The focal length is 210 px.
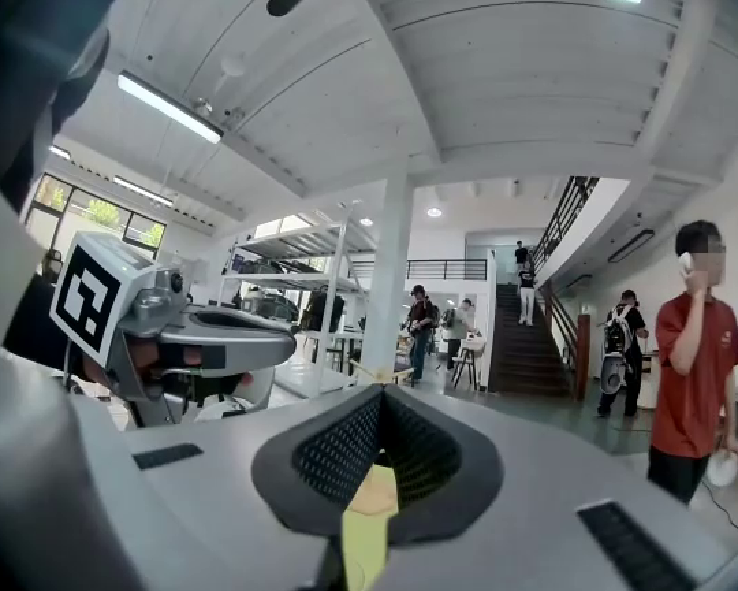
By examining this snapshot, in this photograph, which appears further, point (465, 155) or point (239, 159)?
point (239, 159)

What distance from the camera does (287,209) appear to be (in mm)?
2928

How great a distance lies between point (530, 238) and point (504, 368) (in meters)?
5.338

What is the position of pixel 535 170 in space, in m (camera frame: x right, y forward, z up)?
(1.424, 1.289, 1.088)

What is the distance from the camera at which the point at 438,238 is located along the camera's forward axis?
6.966 m

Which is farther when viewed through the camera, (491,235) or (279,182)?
(491,235)

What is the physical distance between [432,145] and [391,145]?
483mm

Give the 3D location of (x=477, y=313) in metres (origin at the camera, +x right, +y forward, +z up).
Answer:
(2.762, 4.839, -0.489)

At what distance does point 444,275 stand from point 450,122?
225.57 inches

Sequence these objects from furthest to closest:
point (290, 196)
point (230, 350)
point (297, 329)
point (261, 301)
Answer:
point (290, 196), point (261, 301), point (297, 329), point (230, 350)

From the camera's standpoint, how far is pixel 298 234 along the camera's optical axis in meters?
1.805

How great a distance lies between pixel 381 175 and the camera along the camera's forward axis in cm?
200.5

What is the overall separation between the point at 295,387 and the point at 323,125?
7.586ft

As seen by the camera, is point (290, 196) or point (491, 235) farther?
point (491, 235)

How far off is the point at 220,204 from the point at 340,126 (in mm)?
3024

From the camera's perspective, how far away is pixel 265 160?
6.970 feet

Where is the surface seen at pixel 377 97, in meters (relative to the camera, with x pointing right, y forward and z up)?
(0.038, 1.260, 1.578)

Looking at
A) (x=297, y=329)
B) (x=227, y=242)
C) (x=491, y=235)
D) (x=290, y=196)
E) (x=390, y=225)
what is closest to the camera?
(x=297, y=329)

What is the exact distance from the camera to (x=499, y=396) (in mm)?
2536

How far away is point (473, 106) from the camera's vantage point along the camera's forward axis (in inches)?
44.62

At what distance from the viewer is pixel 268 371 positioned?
1138mm

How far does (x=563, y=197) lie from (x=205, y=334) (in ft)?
16.172

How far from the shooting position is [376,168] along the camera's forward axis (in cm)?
206.1
